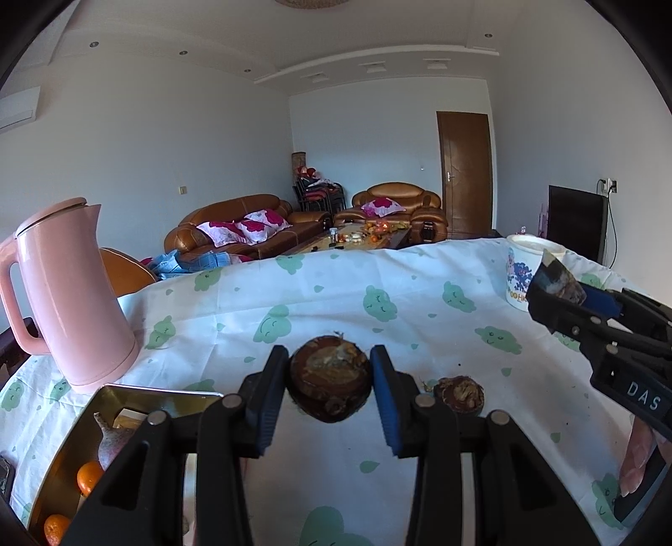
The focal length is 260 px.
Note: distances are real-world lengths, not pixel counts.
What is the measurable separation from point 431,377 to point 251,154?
3.870 meters

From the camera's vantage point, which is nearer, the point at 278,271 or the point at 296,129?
the point at 278,271

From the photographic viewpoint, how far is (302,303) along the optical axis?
0.348 m

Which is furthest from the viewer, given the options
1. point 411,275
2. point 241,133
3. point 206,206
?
point 241,133

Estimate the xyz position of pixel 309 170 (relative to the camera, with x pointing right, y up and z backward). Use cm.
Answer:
(-32.3, 197.0, -402.4)

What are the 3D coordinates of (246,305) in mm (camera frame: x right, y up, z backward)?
(-114, -25, -343)

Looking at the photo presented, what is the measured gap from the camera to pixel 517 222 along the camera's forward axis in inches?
105.43

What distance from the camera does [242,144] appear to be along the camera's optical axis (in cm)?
309.5

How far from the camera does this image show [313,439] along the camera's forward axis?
0.559 ft

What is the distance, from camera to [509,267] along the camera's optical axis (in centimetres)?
31.0

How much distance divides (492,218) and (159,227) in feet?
15.295

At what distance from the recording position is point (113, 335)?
0.236 meters

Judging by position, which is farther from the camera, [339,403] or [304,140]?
[304,140]

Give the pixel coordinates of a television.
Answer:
(576, 223)

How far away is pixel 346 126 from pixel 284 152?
1169mm

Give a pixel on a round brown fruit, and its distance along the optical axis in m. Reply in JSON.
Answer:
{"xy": [330, 380], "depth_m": 0.097}

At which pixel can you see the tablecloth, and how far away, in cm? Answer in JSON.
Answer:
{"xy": [420, 328], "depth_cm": 29.1}

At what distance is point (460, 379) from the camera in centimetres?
17.9

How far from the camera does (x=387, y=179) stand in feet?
12.744

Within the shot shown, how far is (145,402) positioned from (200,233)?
2392 millimetres
